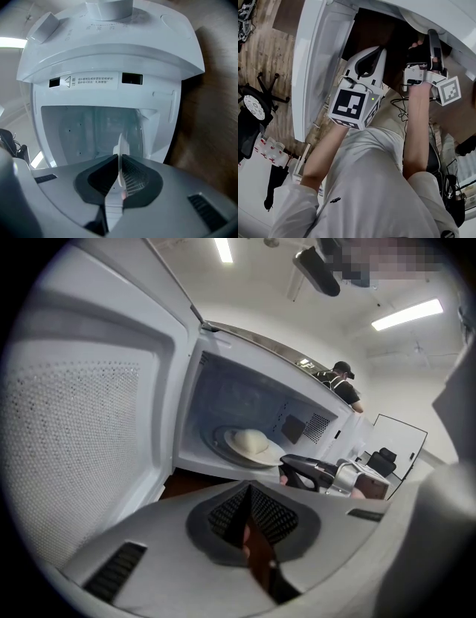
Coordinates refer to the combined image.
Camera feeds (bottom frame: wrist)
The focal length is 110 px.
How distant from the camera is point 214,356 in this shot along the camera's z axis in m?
0.124

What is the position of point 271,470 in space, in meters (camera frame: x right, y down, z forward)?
(0.070, 0.107, 0.257)

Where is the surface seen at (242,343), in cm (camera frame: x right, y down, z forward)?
(0.0, -9.8, 11.5)

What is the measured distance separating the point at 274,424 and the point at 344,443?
0.249 meters

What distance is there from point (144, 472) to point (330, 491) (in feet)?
0.810

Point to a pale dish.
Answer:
[249, 442]

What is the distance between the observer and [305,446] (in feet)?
0.854

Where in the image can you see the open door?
[75, 446]

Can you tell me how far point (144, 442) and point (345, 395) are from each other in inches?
44.62

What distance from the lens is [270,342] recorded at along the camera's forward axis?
2.061m

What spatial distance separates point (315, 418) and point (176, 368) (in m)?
0.291

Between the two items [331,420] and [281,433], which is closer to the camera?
[331,420]

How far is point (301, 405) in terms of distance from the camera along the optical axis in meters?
0.305

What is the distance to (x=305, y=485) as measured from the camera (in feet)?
0.553

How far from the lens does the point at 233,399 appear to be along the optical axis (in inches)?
14.93

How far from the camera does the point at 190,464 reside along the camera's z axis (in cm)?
19.0

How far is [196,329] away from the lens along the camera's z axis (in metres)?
0.087

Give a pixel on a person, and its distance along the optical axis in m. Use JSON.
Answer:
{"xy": [344, 383], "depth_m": 0.676}

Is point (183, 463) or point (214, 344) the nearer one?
point (214, 344)

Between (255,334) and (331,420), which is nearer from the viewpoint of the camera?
(331,420)
